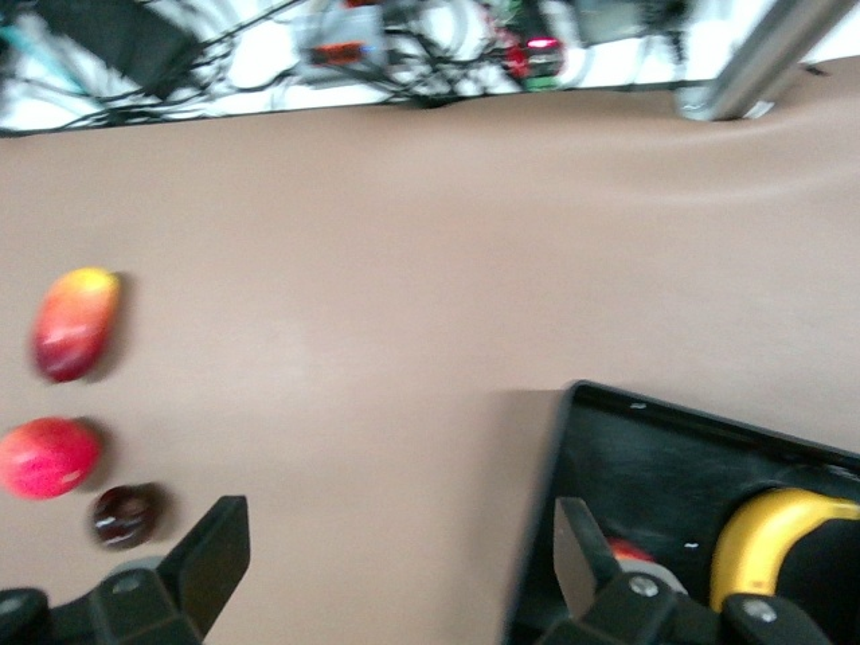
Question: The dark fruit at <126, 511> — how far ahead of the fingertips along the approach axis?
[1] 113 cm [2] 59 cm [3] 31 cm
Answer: 3

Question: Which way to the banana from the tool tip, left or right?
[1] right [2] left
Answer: 1

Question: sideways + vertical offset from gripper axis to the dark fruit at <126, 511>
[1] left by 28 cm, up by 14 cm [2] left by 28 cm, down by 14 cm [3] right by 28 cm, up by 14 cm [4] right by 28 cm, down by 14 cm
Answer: 2

